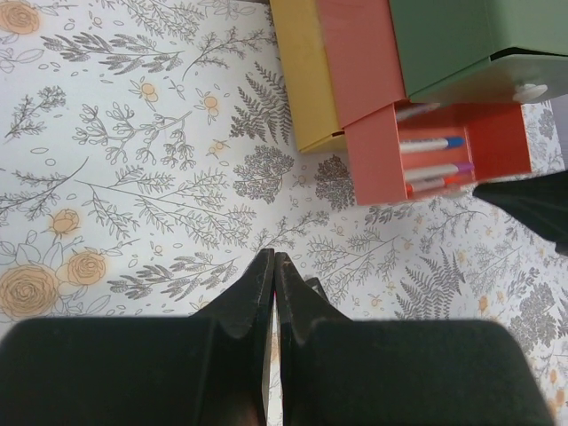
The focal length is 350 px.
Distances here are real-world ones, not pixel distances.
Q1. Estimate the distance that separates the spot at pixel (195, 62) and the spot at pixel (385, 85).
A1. 0.185 meters

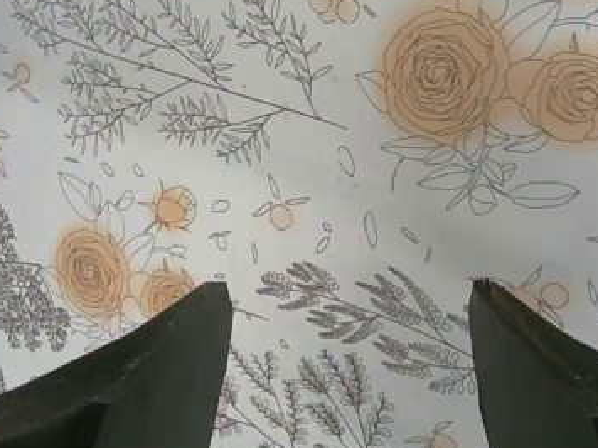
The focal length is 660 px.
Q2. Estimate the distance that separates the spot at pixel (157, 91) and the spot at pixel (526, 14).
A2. 0.138 meters

